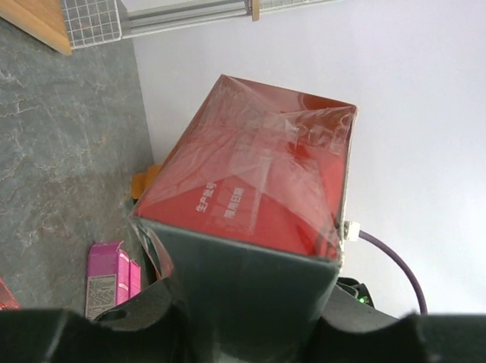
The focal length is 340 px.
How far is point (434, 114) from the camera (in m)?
0.823
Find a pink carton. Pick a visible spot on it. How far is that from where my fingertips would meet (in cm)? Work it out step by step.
Where the fingertips would meet: pixel (245, 251), depth ≈ 14.9 cm
Pink carton: pixel (108, 271), depth ≈ 40.8 cm
Forward = object depth - fingertip depth = 40.8 - 14.9 = 25.9 cm
Right of the fingertips ≈ -16.8 cm
Down from the fingertips ≈ 5.8 cm
Total distance = sqrt(forward^2 + right^2 + down^2) = sqrt(25.9^2 + (-16.8)^2 + 5.8^2) = 31.4 cm
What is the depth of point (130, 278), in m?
0.440
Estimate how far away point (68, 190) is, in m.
0.394
